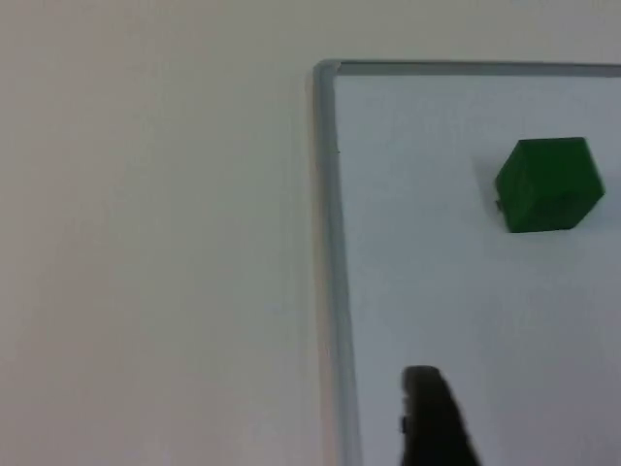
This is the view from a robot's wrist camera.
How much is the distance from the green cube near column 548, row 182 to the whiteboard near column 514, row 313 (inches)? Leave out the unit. 3.6
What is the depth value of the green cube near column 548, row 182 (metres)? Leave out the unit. 0.404
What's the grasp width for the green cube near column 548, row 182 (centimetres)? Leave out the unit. 7.1
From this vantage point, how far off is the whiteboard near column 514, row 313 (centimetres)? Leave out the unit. 41.2
